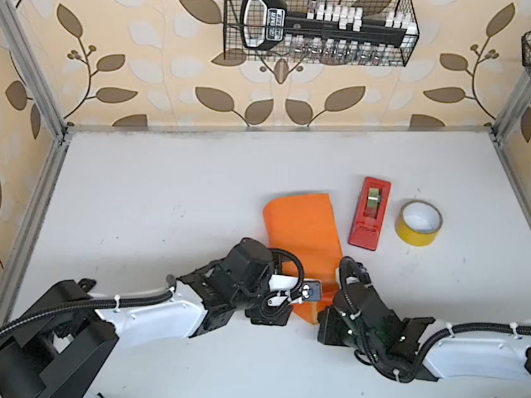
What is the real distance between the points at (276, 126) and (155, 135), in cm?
32.4
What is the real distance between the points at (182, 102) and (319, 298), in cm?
66.4
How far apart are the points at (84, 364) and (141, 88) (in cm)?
83.6
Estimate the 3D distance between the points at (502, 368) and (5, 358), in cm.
53.7
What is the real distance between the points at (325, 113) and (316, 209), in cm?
33.4
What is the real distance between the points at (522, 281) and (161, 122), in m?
0.929
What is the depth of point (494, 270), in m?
0.964
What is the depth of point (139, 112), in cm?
121.9
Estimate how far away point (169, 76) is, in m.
1.135
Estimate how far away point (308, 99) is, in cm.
119.4
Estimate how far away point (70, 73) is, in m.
1.133
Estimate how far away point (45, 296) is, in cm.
48.6
